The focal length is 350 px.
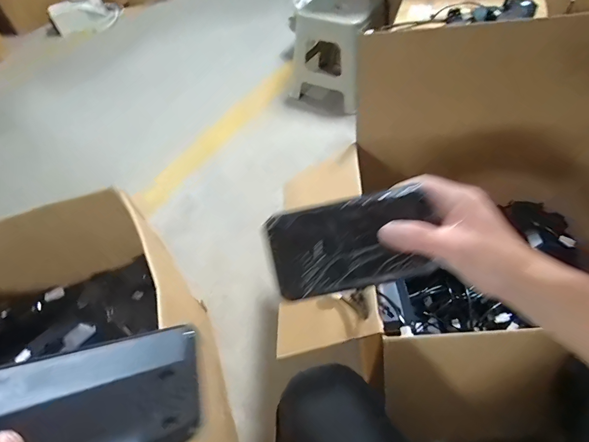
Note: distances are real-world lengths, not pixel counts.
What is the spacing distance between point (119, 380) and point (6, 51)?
8.931ft

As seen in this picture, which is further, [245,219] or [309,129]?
[309,129]

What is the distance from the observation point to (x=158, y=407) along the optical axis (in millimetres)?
251

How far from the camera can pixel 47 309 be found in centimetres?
66.8

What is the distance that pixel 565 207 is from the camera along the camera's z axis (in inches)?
32.43

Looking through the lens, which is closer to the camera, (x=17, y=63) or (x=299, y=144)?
(x=299, y=144)

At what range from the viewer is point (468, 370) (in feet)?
1.63

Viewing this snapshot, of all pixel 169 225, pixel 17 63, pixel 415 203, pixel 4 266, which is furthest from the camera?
pixel 17 63

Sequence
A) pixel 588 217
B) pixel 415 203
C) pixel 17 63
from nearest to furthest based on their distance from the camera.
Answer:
1. pixel 415 203
2. pixel 588 217
3. pixel 17 63

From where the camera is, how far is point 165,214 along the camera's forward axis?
116.1cm

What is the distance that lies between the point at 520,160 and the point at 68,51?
8.677 ft

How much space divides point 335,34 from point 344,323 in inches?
47.88

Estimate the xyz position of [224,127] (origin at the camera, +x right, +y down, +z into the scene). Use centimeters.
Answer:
(-22.8, -30.5, 115.5)

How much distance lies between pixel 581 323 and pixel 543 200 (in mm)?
664

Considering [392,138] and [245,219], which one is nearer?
[392,138]

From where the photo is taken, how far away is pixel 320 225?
1.146ft

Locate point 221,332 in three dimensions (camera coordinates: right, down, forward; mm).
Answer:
(-196, 297, 944)

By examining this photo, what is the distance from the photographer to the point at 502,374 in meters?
0.49

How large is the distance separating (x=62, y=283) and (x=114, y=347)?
549mm

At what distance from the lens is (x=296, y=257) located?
349 mm

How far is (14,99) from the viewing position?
2.25 meters

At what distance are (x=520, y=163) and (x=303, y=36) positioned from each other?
3.333 ft

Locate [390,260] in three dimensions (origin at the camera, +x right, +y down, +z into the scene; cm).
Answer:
(9.3, 3.9, 34.2)
